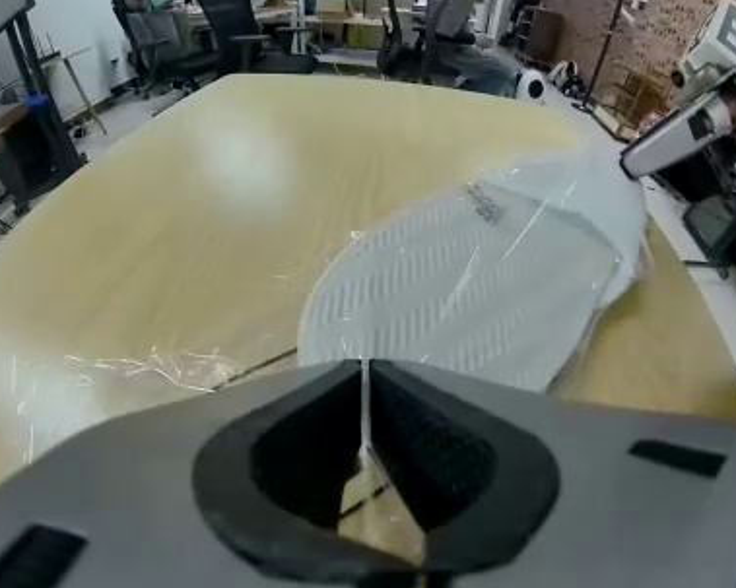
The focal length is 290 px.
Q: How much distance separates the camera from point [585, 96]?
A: 259.4 cm
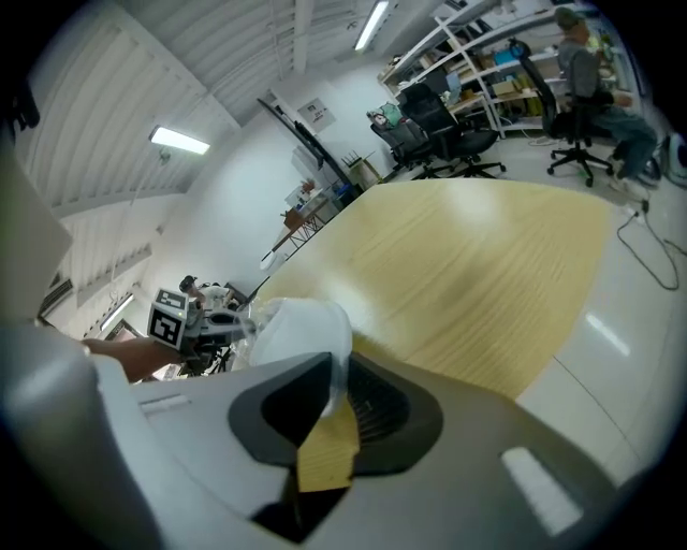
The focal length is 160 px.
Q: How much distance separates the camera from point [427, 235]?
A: 19.9 cm
